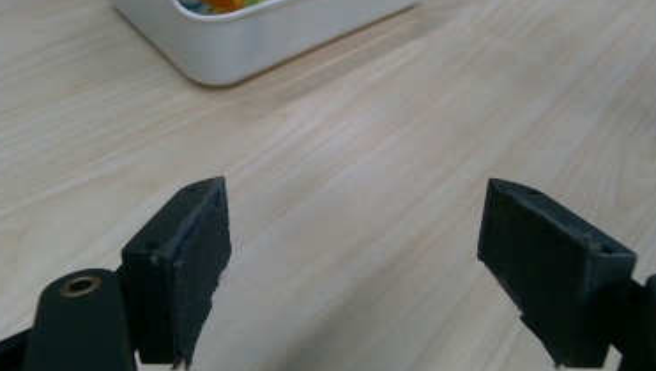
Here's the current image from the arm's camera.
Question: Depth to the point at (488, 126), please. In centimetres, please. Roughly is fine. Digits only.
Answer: 24

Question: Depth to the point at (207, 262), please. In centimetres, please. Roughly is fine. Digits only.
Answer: 8

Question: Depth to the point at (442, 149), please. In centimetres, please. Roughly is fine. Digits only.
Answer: 22

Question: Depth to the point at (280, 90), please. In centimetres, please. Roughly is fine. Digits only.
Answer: 23

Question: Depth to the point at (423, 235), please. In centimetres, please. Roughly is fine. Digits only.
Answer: 18

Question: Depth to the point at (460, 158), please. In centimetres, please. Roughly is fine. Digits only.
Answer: 22

